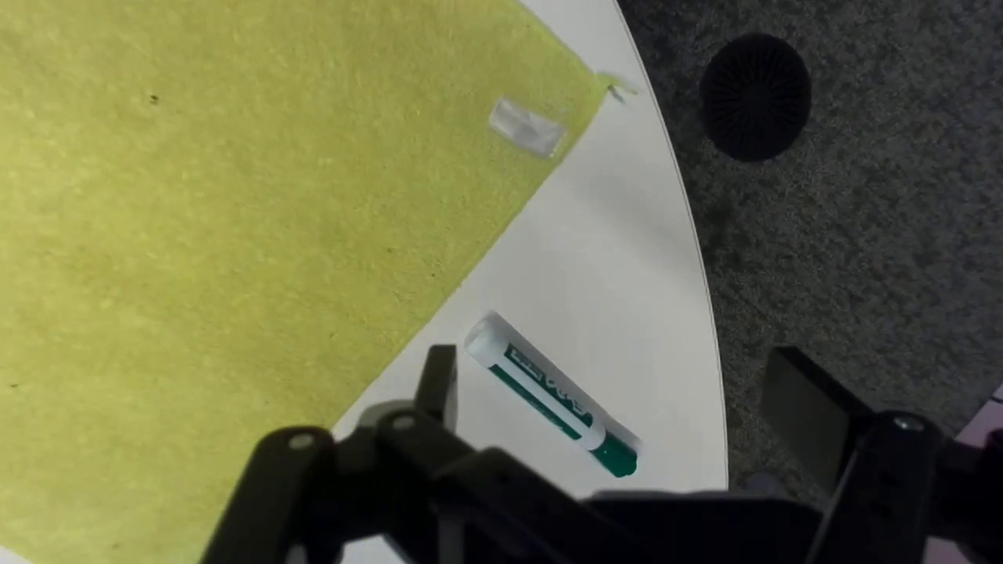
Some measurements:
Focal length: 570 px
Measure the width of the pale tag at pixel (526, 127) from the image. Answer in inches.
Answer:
About 0.7 inches
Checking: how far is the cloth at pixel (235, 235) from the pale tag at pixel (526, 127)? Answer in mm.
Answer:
About 152 millimetres
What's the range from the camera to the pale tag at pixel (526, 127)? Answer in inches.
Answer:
About 11.3 inches
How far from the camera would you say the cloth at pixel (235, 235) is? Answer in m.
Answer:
About 0.281 metres
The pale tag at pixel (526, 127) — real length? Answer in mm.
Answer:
About 37 millimetres
